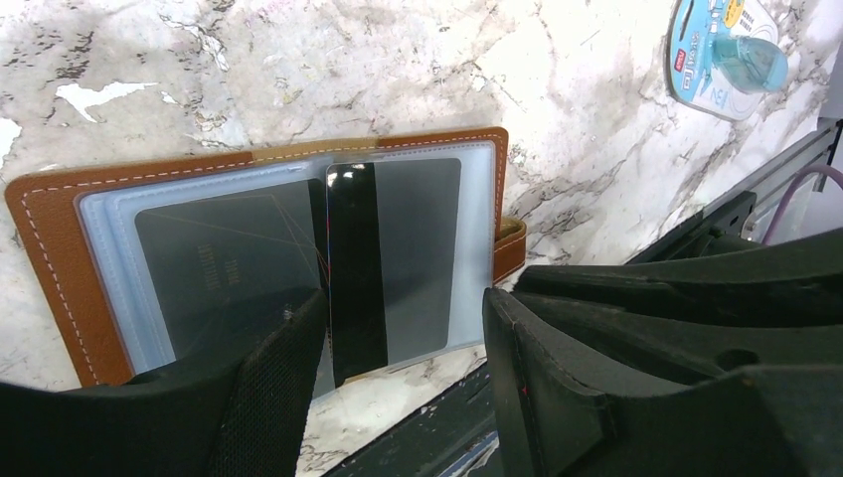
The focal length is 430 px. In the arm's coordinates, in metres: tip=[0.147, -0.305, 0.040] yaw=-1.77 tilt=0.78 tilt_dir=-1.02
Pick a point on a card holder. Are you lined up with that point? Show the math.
Card holder: at (45, 196)
Spot straight below the gripper: (379, 279)
Offset right in the image ≈ -0.087 m
Offset up in the image ≈ 0.045 m
Image right, in the arm's axes = (cos(yaw), sin(yaw)) = (cos(-1.77), sin(-1.77)) = (-0.198, -0.980)
Image up, in the arm's axes = (-sin(yaw), cos(yaw)) = (0.980, -0.198)
Move = offset right × image right + offset up × image up = -0.087 × (-0.198, -0.980) + 0.045 × (0.980, -0.198) = (0.061, 0.076) m
New position = tip + move = (0.147, -0.305) + (0.061, 0.076) = (0.208, -0.229) m
Distance to move = √(0.061² + 0.076²) = 0.097 m
Lined up (within 0.02 m)? 0.097 ≥ 0.02, so no
